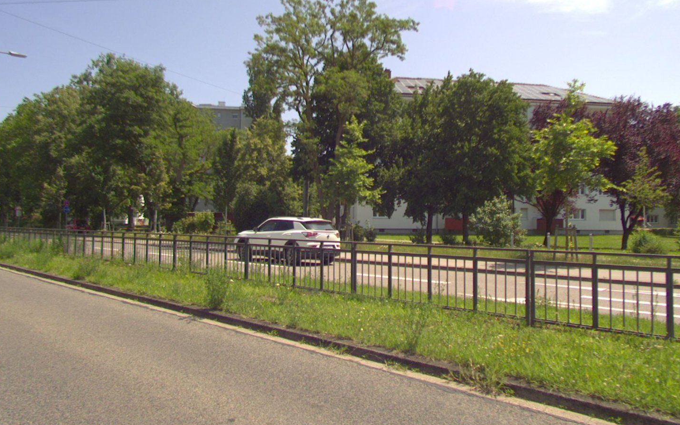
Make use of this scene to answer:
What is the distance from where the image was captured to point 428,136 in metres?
29.9

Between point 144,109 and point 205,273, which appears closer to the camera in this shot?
point 205,273

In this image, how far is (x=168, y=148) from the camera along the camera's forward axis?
151 feet

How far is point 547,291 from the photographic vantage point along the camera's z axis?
10.2 metres

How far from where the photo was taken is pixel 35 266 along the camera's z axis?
1343cm

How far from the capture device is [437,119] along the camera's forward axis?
28.1 m

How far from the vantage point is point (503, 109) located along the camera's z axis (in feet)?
85.1

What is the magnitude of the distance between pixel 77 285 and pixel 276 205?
2347cm

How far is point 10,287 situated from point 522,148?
81.0ft

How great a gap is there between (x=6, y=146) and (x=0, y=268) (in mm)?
63615

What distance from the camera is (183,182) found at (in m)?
44.8

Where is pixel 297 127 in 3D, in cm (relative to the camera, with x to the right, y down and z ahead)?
(-248, -487, 2776)

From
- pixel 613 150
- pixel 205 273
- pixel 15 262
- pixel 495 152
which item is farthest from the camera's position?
pixel 495 152

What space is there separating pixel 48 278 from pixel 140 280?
3.28m

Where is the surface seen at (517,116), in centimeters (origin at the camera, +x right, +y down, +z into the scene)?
(1004, -527, 2644)

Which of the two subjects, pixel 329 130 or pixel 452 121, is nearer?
pixel 452 121

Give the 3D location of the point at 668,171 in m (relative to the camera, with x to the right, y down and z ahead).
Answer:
(20.69, -2.51, 29.56)

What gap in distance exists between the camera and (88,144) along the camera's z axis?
43730 millimetres

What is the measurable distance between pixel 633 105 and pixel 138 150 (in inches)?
1588

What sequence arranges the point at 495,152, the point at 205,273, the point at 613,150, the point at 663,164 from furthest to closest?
1. the point at 663,164
2. the point at 495,152
3. the point at 613,150
4. the point at 205,273

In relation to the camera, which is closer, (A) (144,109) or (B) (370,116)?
(B) (370,116)

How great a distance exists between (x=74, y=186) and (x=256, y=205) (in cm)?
3238

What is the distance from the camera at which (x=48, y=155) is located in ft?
182
